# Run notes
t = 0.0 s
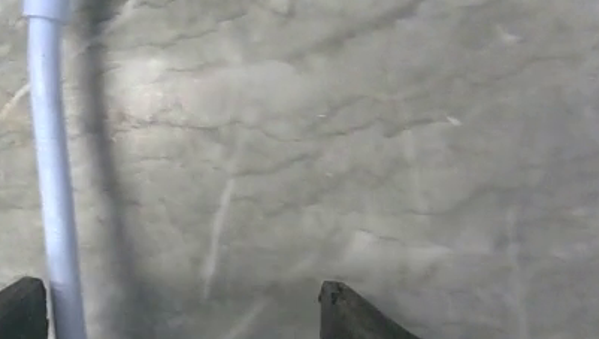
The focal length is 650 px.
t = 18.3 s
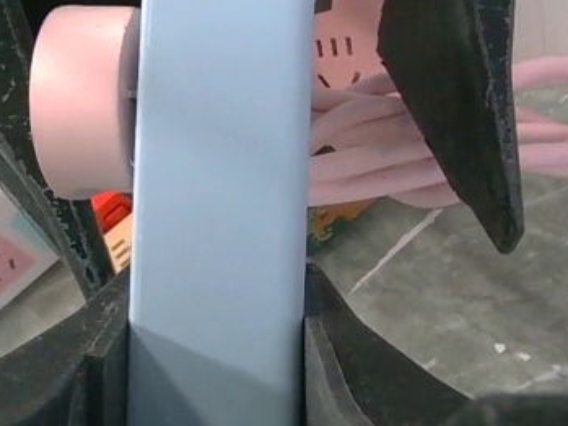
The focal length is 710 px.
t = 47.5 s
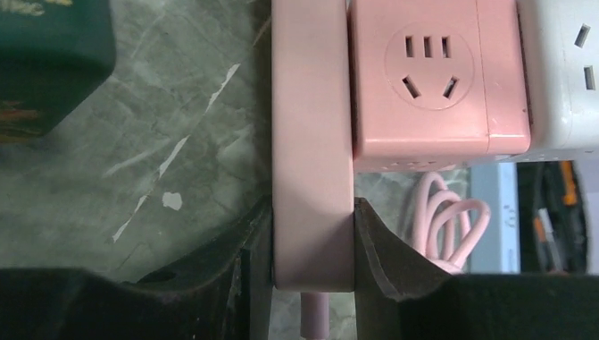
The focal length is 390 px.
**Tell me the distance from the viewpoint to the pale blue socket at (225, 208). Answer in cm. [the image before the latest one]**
The pale blue socket at (225, 208) sits about 10.7 cm away.

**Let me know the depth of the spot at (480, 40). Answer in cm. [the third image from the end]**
Around 15.4 cm.

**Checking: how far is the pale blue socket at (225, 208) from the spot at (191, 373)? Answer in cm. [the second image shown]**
Just about 2.5 cm.

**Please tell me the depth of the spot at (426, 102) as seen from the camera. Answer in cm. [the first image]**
15.5 cm from the camera.

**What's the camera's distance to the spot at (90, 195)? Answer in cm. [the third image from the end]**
It's 16.0 cm away.

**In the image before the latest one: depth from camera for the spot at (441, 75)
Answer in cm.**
17.1 cm or so.

